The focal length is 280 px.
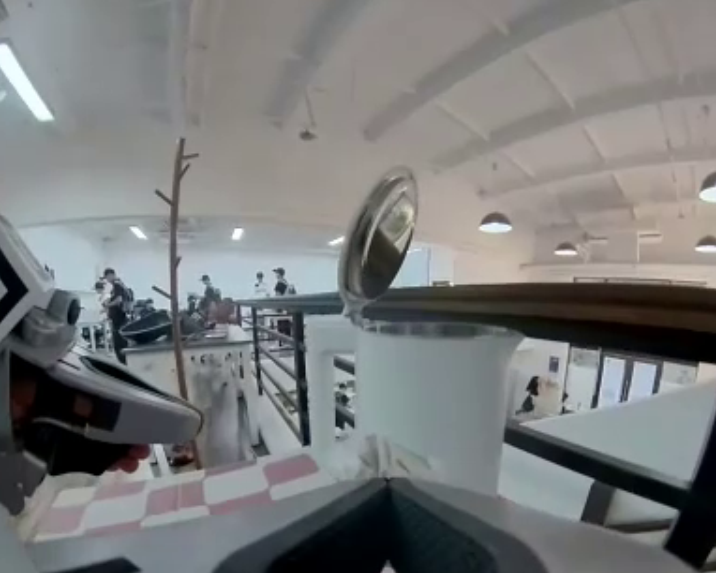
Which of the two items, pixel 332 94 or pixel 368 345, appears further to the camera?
pixel 332 94

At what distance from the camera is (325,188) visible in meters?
4.437

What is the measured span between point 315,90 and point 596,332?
164.41 inches

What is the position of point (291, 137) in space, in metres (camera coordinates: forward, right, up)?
(4.127, -1.005, 2.231)

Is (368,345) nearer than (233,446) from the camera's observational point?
Yes

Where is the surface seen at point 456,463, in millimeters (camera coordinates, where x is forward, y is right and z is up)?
(172, 71, -128)

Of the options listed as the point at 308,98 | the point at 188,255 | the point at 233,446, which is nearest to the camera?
the point at 233,446

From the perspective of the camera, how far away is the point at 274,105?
144.70 inches

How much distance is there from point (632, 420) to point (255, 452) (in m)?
2.414

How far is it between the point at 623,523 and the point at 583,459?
1.835 m

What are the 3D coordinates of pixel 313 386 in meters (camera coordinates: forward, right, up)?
(0.276, -0.047, -0.101)

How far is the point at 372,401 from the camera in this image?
0.210 meters

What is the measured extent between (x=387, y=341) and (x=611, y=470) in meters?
0.345

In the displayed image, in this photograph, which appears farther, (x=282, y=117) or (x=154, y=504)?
(x=282, y=117)

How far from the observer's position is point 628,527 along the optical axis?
2.728 feet

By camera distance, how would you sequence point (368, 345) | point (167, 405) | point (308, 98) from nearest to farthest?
point (167, 405), point (368, 345), point (308, 98)

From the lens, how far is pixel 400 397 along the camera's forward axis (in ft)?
0.625

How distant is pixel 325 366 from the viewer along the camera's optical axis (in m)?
0.274

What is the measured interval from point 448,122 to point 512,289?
4582 millimetres

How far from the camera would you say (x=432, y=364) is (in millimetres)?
181

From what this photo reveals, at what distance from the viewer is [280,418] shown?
190.8 centimetres

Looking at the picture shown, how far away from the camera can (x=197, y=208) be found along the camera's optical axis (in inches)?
152.85

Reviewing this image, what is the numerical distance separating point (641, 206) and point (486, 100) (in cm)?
385.7
